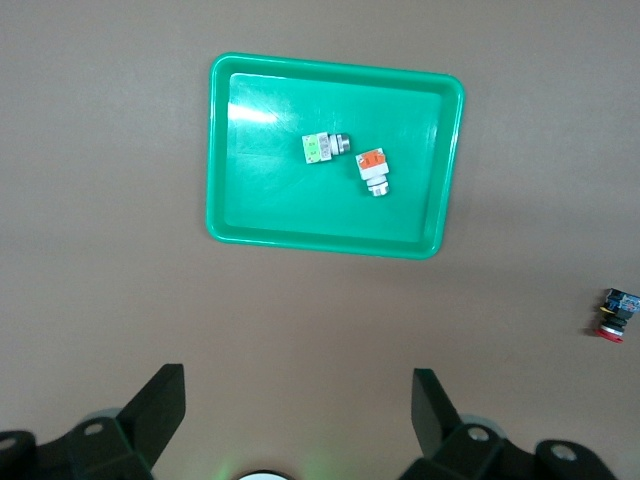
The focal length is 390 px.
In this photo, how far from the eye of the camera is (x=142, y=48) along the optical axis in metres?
0.51

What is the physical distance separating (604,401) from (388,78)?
0.64 meters

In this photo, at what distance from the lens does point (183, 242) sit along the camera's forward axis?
0.58m

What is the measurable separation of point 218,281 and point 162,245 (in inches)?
3.86

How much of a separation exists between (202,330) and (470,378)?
1.457 ft

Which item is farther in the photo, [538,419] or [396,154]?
[538,419]

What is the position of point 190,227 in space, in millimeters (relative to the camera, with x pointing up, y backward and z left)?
(25, -570, 196)

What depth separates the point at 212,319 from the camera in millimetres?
605

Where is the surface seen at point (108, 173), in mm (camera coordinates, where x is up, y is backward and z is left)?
(101, -550, 307)

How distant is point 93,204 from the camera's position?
22.03 inches

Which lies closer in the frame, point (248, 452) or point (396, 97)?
point (396, 97)

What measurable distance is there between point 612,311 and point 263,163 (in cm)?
57.8

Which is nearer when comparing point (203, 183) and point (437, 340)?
point (203, 183)

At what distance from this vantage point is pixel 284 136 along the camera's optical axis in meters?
0.54

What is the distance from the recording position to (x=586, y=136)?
55.1cm

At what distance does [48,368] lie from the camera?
620 millimetres

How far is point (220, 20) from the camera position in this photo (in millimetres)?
505

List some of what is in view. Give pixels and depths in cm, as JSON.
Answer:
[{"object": "green tray", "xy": [269, 195], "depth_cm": 56.2}]
